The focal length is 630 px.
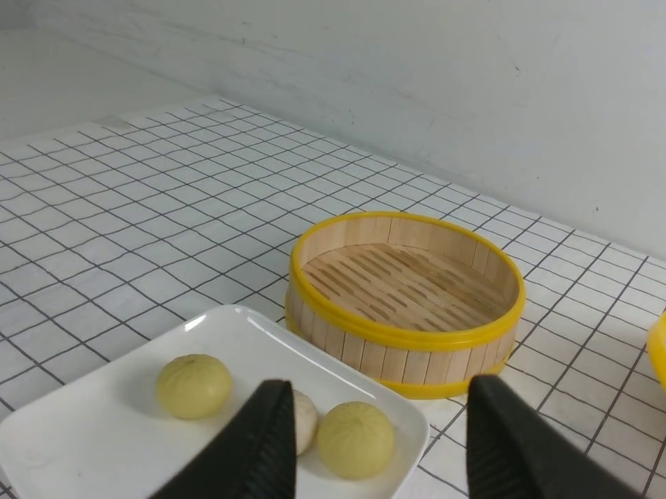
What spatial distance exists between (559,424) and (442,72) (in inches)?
22.06

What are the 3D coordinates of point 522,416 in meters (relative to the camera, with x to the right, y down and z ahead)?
(0.029, 0.026, 0.096)

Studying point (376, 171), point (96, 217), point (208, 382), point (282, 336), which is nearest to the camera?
point (208, 382)

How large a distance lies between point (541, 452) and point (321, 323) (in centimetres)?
45.3

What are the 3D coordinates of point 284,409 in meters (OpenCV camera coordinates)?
(-0.008, 0.026, 0.102)

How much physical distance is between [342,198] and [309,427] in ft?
1.558

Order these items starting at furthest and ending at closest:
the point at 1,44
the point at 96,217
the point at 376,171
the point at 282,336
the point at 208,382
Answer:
the point at 1,44 > the point at 376,171 > the point at 96,217 > the point at 282,336 > the point at 208,382

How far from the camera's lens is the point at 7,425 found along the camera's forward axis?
435mm

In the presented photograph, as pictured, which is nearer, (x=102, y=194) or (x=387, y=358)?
(x=387, y=358)

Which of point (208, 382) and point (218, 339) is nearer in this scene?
point (208, 382)

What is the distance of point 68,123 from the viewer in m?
1.045

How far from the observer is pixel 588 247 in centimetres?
81.1

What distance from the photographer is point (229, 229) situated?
766mm

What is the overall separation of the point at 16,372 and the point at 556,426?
0.441 m

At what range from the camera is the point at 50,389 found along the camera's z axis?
50.4cm

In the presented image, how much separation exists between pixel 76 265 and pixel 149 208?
15.3 centimetres

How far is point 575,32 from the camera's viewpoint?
771 mm

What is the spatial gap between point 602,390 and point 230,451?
0.546 metres

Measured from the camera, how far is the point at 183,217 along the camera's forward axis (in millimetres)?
783

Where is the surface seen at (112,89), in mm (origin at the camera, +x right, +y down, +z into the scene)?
(-418, -303, 1221)

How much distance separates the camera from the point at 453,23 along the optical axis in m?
0.866

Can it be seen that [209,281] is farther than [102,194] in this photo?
No

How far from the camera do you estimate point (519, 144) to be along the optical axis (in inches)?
34.30
